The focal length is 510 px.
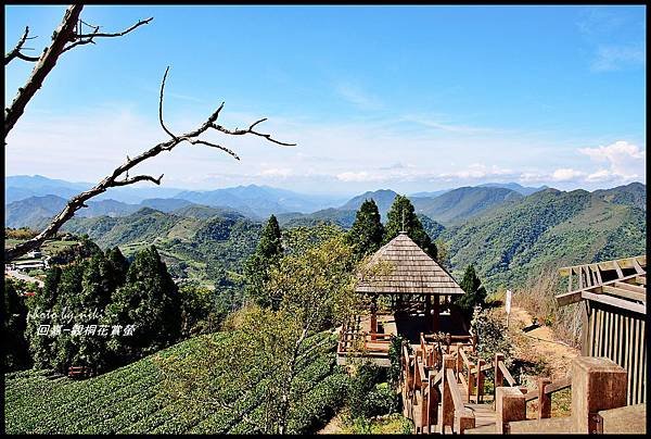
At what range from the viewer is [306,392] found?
11805 mm

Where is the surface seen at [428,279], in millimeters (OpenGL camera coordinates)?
(2635, -1548, -13164)

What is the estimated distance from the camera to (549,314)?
15.8 meters

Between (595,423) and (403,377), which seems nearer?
(595,423)

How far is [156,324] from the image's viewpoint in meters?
22.9

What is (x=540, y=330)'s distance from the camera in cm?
1471

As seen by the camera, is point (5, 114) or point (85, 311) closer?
point (5, 114)

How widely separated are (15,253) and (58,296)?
2420cm

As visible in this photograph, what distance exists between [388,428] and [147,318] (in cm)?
1680

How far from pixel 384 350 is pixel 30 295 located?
25805mm

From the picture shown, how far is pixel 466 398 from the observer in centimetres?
628

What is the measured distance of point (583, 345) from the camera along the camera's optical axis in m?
5.46

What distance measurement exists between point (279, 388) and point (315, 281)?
1.81 m

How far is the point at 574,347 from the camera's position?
1241 centimetres

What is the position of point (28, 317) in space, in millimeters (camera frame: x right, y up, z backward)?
(-13769, -4556, -23766)

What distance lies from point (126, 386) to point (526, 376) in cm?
1367

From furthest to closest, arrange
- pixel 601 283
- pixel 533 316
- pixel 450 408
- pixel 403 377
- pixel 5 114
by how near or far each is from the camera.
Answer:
pixel 533 316 → pixel 403 377 → pixel 601 283 → pixel 450 408 → pixel 5 114

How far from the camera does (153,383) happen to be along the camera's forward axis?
17469 mm

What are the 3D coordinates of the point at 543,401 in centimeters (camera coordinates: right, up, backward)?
(135, -113, -318)

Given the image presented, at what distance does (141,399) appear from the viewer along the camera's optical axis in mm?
15773

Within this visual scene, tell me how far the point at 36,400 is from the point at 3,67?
19.8 metres

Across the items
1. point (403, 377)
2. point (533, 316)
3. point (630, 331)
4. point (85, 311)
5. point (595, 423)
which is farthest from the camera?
point (85, 311)

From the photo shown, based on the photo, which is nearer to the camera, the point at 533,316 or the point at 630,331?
the point at 630,331
